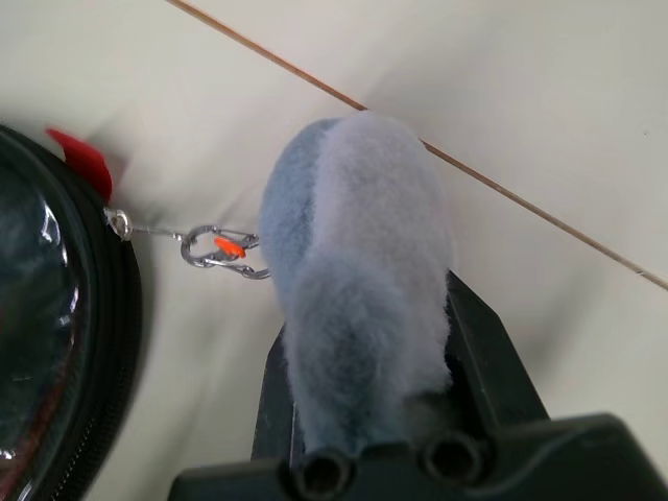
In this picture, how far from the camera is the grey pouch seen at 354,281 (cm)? 6
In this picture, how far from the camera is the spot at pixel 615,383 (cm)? 13
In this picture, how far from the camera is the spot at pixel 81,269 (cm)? 12
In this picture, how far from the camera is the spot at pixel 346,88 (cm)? 16
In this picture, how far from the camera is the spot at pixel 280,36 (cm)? 17
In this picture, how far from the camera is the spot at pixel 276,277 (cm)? 8
